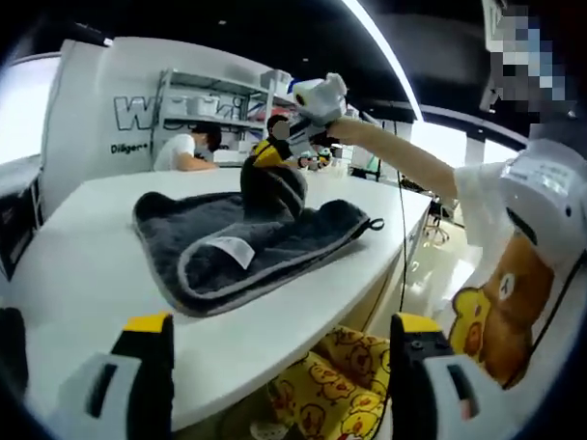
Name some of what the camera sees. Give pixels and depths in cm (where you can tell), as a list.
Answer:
- white tabletop (85, 273)
- dark grey towel (230, 248): 20.0 cm

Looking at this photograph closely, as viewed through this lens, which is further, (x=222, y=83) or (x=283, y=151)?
(x=222, y=83)

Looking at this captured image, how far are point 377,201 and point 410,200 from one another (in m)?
0.48

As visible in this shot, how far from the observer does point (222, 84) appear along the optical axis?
239.9 centimetres

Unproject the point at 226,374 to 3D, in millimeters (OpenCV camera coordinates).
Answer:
(-45, 105, 103)

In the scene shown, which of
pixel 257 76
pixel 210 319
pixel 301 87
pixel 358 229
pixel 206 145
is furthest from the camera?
pixel 257 76

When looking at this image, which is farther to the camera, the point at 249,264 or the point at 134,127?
the point at 134,127

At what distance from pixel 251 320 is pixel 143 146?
306.8cm

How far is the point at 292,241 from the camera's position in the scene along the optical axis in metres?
0.29

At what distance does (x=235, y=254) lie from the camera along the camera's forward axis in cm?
19.8

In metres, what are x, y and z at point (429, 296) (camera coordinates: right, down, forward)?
(1.295, 0.721, 1.520)

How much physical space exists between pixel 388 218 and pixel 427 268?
6.865 feet

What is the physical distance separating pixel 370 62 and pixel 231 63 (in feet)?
9.04

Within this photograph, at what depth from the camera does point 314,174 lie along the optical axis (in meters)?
1.58

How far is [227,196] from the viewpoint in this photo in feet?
1.56

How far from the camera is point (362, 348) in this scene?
399 millimetres

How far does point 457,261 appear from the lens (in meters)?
2.32

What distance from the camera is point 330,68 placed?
141.50 inches
